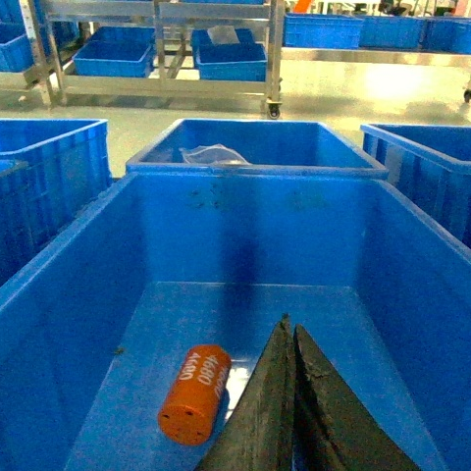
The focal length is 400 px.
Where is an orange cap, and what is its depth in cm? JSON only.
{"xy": [187, 414], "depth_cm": 30.0}
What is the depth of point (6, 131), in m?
0.94
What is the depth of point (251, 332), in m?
0.46
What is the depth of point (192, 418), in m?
0.30
